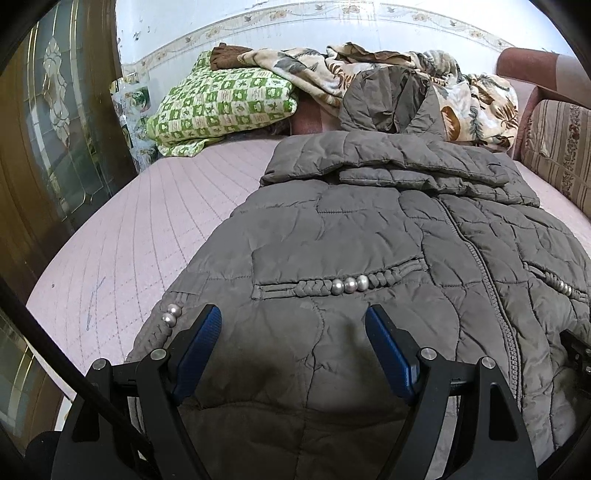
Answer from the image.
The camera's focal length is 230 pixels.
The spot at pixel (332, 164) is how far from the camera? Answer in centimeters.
28.6 cm

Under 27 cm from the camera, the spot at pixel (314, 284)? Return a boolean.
true

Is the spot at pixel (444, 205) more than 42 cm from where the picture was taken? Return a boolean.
false

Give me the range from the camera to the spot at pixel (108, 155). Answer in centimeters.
74.5 cm

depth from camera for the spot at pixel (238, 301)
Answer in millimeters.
157 mm

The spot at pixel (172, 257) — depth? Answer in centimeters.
24.8 cm

